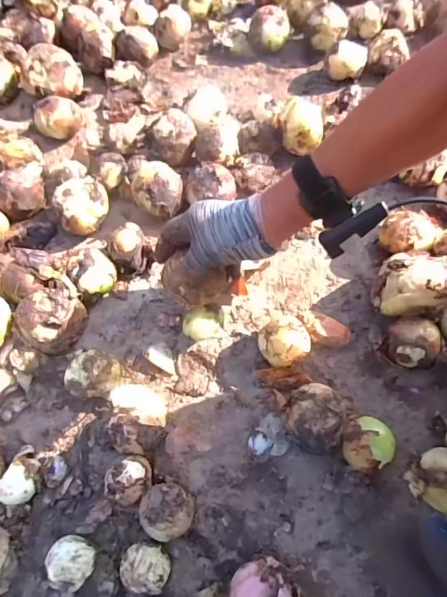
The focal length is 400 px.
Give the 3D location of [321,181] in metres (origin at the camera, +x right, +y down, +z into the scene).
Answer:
(0.087, -0.103, 0.357)

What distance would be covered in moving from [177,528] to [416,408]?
295mm

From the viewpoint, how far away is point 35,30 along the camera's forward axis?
742 millimetres

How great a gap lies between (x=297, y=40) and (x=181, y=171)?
0.387 meters

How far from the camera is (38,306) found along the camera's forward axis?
1.582 ft

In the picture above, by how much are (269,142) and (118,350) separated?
0.381m

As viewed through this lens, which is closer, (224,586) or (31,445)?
(224,586)

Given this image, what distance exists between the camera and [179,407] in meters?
0.468

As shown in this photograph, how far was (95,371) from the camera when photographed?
18.03 inches

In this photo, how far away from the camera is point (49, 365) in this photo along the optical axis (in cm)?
50.4

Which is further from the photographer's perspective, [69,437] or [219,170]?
[219,170]

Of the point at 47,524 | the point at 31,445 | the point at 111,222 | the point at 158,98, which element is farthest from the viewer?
the point at 158,98

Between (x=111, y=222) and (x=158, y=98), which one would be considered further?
(x=158, y=98)

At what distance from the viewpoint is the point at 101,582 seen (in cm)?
39.0

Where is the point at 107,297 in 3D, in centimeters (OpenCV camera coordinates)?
(-15.9, -0.1, 55.1)

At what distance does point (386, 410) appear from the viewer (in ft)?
1.494

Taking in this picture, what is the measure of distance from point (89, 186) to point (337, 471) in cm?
48.3

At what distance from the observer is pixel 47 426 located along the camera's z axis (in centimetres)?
47.4

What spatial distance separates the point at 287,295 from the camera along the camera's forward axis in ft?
1.748

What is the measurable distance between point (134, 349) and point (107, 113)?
1.435 ft

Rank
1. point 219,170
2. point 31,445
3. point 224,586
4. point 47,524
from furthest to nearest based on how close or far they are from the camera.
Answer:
1. point 219,170
2. point 31,445
3. point 47,524
4. point 224,586

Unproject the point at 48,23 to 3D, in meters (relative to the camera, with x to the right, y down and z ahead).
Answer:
(-0.320, -0.501, 0.766)

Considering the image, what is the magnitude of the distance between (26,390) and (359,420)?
0.399m
